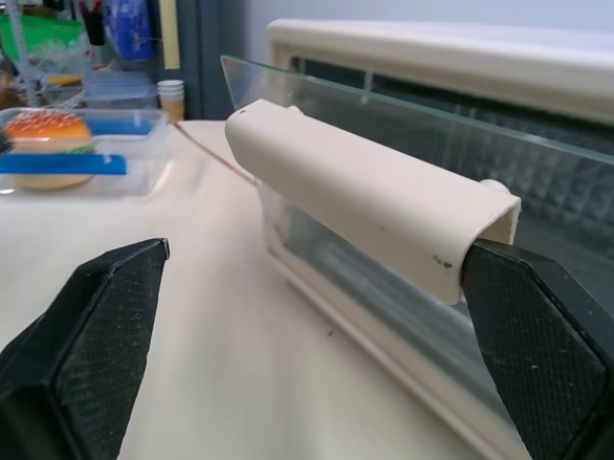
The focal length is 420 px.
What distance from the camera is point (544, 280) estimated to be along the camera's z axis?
0.230ft

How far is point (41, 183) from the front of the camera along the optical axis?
42.6 centimetres

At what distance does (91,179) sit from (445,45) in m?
0.398

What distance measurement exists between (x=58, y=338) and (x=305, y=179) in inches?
3.70

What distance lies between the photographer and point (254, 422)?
8.55 inches

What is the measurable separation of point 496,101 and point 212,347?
20.9 cm

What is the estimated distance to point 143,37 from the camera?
3.362ft

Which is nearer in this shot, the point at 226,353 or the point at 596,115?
the point at 596,115

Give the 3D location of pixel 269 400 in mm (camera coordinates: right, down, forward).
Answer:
(-21, 95, 229)

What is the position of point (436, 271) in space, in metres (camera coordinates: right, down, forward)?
(0.031, 0.010, 0.099)

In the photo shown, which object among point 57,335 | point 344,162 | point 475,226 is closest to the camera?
point 57,335

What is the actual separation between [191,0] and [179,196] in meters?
0.644

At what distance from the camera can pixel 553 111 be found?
5.77 inches

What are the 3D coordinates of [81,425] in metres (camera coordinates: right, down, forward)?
(-0.033, 0.029, 0.059)

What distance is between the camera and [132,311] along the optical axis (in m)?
0.079

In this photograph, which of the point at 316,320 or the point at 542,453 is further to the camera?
the point at 316,320

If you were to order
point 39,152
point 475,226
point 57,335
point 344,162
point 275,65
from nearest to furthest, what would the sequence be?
point 57,335, point 475,226, point 344,162, point 275,65, point 39,152

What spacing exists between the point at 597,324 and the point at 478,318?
0.088ft

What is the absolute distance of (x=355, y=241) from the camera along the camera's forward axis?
0.424 feet

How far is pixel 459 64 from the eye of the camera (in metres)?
0.160

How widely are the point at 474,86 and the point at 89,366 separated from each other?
0.526 ft

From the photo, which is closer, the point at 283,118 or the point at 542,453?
the point at 542,453

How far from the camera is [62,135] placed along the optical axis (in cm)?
41.9
